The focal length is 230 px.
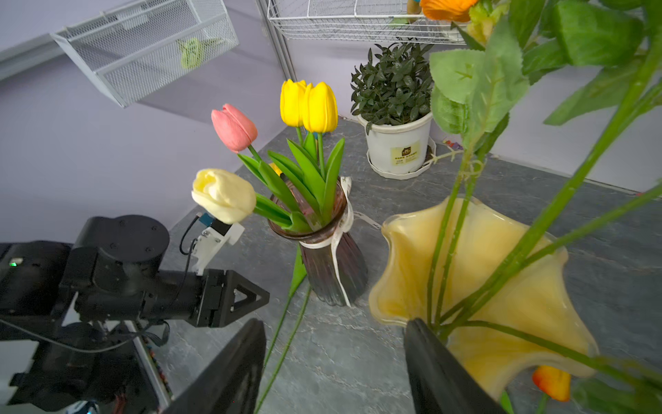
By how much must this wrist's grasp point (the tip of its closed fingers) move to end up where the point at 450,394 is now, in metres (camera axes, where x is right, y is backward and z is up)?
(0.031, 0.033, 0.002)

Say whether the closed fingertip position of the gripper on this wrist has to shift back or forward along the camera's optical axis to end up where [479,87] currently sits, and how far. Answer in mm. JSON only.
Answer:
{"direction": "forward", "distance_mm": 58}

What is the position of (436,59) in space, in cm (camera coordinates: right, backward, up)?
(7.6, -17.0, 9.7)

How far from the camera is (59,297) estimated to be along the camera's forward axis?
0.201 metres

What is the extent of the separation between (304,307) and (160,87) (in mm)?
468

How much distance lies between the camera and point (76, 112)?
462 mm

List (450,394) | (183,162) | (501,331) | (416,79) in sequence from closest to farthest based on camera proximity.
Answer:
(450,394)
(501,331)
(416,79)
(183,162)

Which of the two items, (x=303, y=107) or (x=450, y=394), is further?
(x=303, y=107)

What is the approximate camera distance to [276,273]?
0.469 metres

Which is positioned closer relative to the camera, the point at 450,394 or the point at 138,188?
the point at 450,394

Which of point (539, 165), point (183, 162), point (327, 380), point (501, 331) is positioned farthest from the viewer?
point (183, 162)

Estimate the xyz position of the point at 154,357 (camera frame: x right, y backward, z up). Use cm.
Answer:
(-32.6, -42.4, -26.7)

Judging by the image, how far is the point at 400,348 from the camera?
0.348m

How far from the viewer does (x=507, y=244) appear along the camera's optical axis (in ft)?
0.644

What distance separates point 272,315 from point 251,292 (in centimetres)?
10.3

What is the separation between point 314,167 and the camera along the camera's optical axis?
0.877 feet

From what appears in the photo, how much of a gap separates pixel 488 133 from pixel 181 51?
0.553 meters

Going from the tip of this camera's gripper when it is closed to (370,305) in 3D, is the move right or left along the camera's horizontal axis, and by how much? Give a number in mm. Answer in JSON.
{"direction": "right", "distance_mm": 29}

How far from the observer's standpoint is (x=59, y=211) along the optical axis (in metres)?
0.488

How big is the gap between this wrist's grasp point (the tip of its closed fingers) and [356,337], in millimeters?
315

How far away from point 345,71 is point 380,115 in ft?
0.874

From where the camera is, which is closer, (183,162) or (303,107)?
(303,107)

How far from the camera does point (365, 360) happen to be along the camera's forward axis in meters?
0.348

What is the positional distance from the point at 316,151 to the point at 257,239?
0.341m

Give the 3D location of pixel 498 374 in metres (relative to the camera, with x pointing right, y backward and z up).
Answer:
(0.098, -0.137, -0.096)

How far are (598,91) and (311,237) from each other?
8.93 inches

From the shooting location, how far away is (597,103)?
0.421 ft
